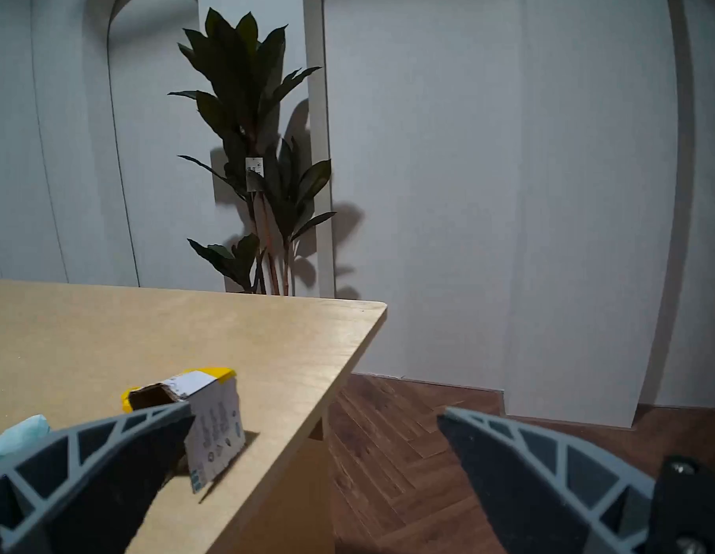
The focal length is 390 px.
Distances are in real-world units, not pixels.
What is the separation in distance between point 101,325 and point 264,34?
1.411 metres

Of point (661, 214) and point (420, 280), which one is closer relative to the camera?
point (661, 214)

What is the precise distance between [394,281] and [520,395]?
2.300 feet

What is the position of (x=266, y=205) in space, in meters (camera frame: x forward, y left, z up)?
(1.536, 0.360, 0.294)

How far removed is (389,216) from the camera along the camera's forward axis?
5.580ft

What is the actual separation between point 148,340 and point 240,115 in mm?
1127

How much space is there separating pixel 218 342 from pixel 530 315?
127.6cm

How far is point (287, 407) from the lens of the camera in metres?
0.310

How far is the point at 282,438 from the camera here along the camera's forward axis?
26.8 cm

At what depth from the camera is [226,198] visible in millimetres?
1686

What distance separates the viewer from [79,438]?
72 mm

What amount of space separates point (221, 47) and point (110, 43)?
4.233 feet

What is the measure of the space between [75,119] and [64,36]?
47.5cm

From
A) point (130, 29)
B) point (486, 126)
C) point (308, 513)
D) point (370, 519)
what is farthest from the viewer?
point (130, 29)

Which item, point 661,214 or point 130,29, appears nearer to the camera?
point 661,214

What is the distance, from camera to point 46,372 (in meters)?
0.368

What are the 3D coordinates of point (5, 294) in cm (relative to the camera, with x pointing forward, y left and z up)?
(72.4, 79.4, -3.0)

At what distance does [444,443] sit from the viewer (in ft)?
4.494

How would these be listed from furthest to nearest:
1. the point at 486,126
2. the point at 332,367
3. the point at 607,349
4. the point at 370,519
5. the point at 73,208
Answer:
1. the point at 73,208
2. the point at 486,126
3. the point at 607,349
4. the point at 370,519
5. the point at 332,367

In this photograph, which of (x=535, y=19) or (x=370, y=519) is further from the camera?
(x=535, y=19)

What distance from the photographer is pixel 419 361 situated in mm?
1815

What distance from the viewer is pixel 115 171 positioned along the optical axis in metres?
2.025

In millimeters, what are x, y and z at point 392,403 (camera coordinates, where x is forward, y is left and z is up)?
(1627, -160, -540)
